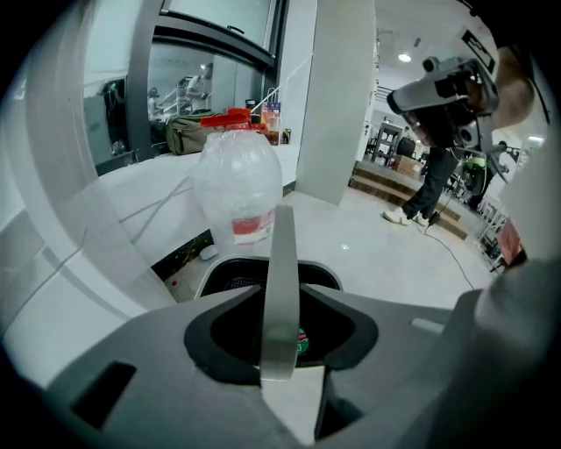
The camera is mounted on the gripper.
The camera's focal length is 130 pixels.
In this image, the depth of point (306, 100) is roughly 29.4 inches.
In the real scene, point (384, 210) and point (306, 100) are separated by 45.8 inches, point to point.
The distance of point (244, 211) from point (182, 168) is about 10.8 inches.
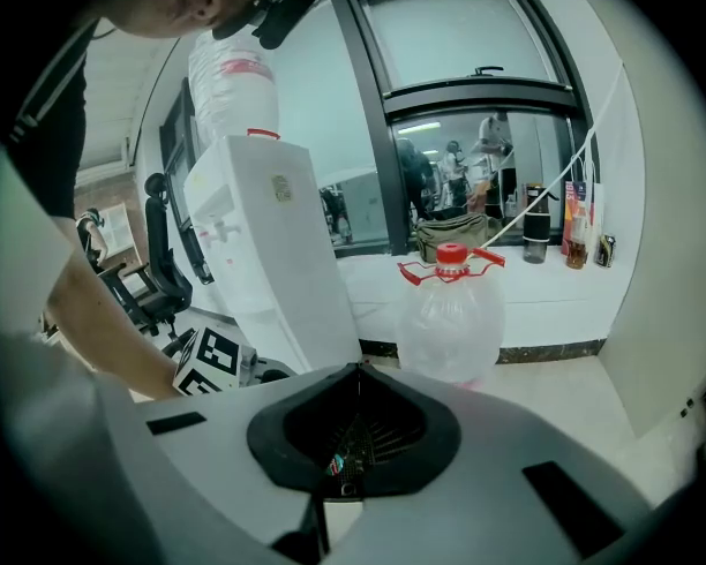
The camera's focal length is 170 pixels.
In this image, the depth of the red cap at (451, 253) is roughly 12.2 inches.
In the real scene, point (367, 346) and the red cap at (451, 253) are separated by 23.5 inches, point to point.
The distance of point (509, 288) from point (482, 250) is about 8.3 inches.
